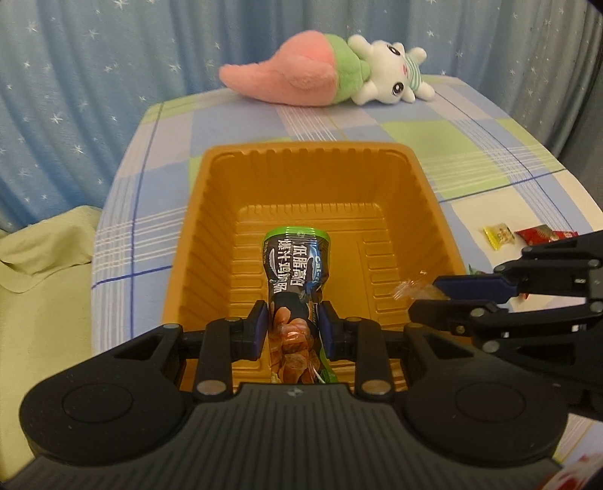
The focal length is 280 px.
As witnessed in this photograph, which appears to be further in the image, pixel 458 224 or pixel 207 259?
pixel 458 224

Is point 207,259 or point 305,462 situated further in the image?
point 207,259

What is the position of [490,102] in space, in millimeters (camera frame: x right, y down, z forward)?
(474, -329, 498)

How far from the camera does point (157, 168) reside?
36.4cm

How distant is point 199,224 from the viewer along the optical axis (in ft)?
0.709

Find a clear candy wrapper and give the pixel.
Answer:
(411, 288)

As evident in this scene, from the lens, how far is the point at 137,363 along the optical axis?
6.3 centimetres

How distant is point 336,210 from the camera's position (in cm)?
30.0

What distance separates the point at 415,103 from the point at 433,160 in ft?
0.632

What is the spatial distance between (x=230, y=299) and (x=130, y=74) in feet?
1.928

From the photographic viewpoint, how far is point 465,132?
403 mm

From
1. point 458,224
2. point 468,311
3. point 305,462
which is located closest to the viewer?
point 305,462

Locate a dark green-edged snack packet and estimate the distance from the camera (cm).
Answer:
(296, 264), 16.1 cm

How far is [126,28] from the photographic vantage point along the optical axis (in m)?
0.389

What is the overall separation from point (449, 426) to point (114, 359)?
0.086 m

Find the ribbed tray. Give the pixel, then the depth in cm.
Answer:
(211,226), 23.4 cm

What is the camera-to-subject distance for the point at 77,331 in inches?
21.42

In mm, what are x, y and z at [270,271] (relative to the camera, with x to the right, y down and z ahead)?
(-14, 19, 163)

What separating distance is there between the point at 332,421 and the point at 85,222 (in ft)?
2.550

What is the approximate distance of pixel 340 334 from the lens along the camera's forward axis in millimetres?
101
